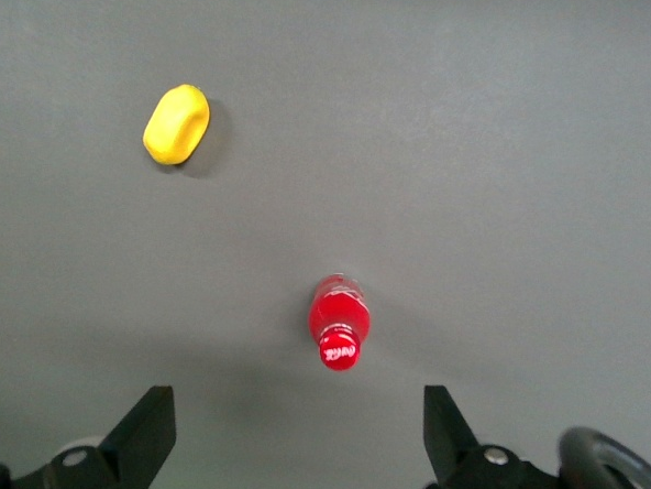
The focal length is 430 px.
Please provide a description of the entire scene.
A plain grey surface is viewed from above, with a smooth yellow object at the upper left and a red bottle with white lettering near the centre. Two dark gripper fingers extend into view from the bottom edge, and a dark, curved, cable-like piece is visible at the lower right.
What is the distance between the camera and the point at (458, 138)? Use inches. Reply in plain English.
I'd say 17.8 in.
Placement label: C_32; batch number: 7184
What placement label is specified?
The specified placement label is C_32.
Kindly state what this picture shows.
The picture shows a red bottle and a smooth yellow object on a grey surface, with the black fingers of a gripper at the bottom edge.
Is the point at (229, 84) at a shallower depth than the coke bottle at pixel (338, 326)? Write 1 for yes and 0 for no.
0
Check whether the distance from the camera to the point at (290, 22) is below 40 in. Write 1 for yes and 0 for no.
1
